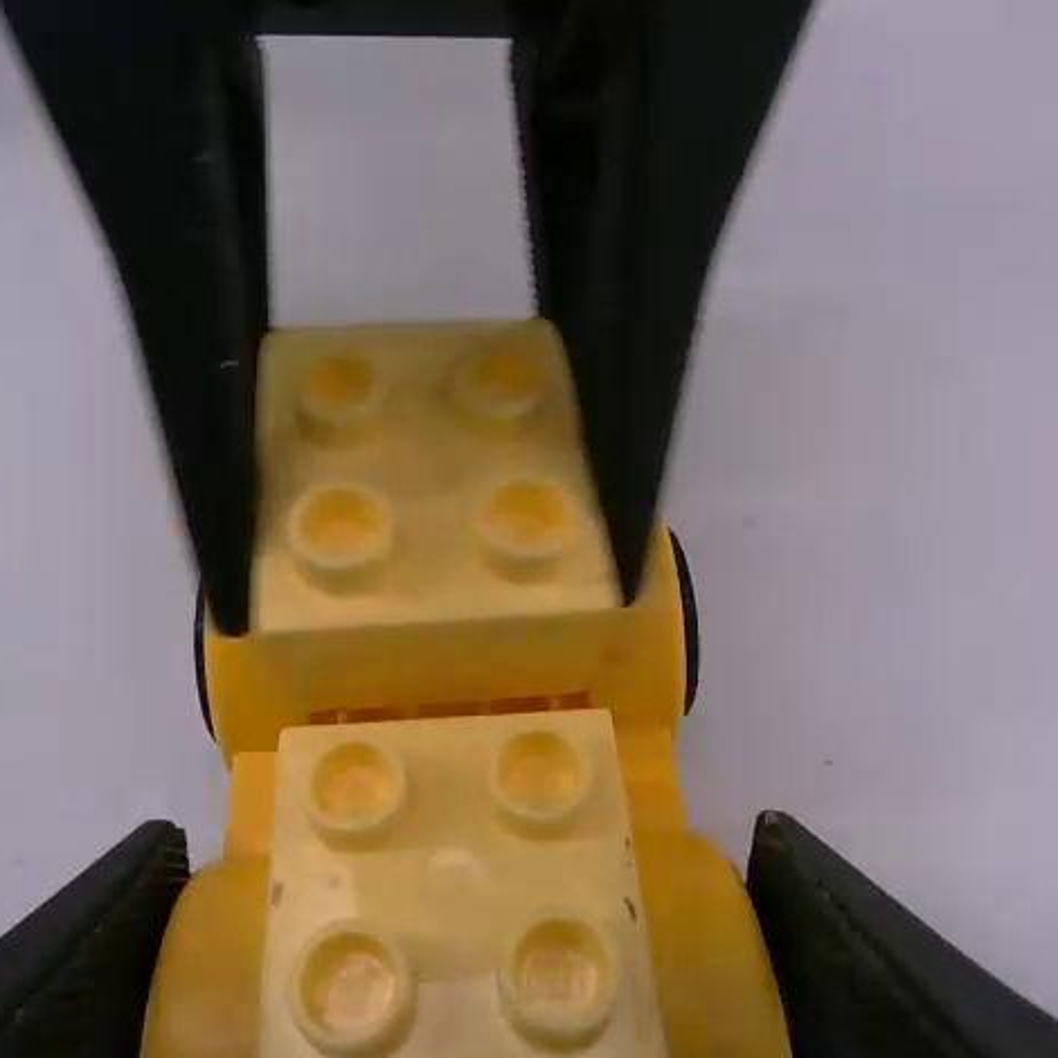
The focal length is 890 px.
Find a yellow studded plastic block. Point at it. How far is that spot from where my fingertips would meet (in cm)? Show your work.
Where the fingertips would meet: at (463, 869), depth ≈ 9.5 cm
Yellow studded plastic block: at (458, 912), depth ≈ 7.2 cm
Ahead = object depth - fingertip depth = 7.2 - 9.5 = -2.3 cm
Right of the fingertips ≈ -0.1 cm
Down from the fingertips ≈ -0.5 cm
Distance = √(ahead² + right² + down²) = √((-2.3)² + (-0.1)² + (-0.5)²) = 2.4 cm
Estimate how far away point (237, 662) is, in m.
0.090
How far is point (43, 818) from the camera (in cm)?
12.1
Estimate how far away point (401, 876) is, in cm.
7.3
